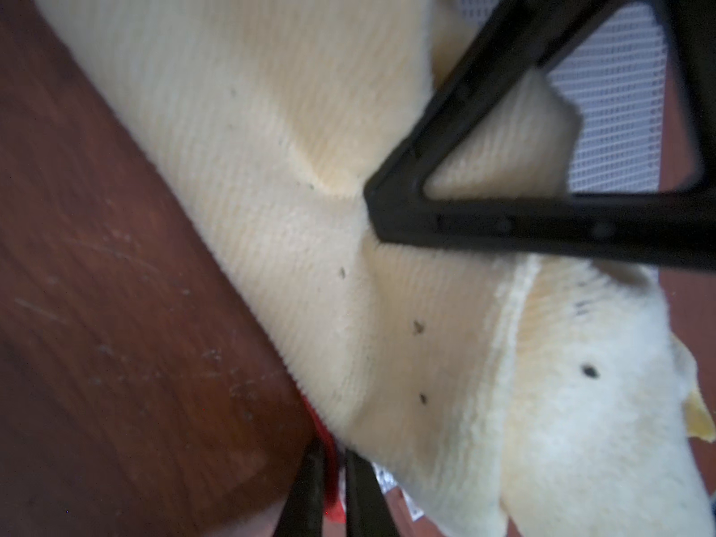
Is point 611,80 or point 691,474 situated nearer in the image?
point 691,474

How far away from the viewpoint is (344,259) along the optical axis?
76 millimetres

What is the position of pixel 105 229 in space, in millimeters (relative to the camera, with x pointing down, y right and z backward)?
(-9, -59, -67)

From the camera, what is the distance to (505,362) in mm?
66

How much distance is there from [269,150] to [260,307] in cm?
3.5

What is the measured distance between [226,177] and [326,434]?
0.248ft

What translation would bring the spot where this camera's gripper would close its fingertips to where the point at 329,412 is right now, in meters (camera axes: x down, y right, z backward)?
(-0.014, -0.002, 0.010)

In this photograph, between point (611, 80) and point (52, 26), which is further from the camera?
point (611, 80)

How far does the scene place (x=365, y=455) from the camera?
81 millimetres

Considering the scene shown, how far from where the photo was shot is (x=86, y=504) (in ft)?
0.237

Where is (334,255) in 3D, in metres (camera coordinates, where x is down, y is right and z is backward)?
(-0.003, -0.006, -0.075)

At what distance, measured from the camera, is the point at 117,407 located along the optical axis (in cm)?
7.2

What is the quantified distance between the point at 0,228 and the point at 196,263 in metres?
0.039

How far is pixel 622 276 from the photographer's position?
6.5cm

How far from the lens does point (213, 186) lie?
0.065 meters

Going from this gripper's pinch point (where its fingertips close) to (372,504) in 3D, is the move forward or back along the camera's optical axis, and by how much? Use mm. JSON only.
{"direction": "back", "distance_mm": 28}

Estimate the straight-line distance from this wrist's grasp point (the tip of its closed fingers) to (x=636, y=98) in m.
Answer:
0.170

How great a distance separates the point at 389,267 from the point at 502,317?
1.05 inches

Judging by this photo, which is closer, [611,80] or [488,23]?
[488,23]

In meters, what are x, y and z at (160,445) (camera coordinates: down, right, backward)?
(0.045, -0.054, -0.077)

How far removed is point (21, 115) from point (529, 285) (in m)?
0.111

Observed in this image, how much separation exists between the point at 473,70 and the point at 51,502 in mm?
134

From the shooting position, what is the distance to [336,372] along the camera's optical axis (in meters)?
0.081

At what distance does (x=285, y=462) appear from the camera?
0.302 feet

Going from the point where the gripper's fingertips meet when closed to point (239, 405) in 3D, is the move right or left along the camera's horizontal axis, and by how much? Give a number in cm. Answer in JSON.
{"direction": "left", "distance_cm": 2.8}
